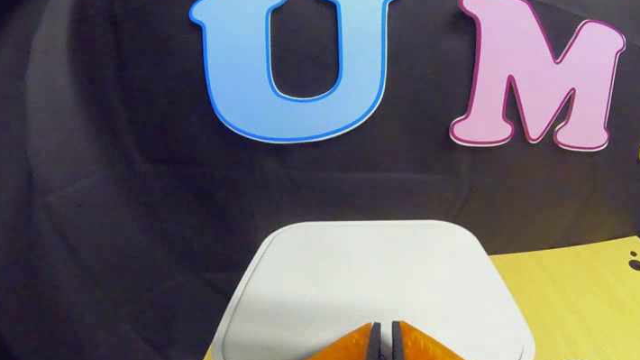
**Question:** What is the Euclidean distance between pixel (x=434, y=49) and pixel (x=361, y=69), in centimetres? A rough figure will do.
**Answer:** The distance is about 12 cm.

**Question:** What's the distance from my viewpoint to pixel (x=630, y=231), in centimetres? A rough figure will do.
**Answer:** The depth is 45 cm.

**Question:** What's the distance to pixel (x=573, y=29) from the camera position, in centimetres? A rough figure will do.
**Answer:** Looks like 28 cm.

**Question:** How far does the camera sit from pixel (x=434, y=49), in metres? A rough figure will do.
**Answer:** Roughly 0.37 m from the viewpoint.

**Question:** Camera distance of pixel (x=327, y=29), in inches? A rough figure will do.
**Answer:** Looks like 15 in.

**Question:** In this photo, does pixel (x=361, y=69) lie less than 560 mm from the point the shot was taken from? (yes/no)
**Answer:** Yes

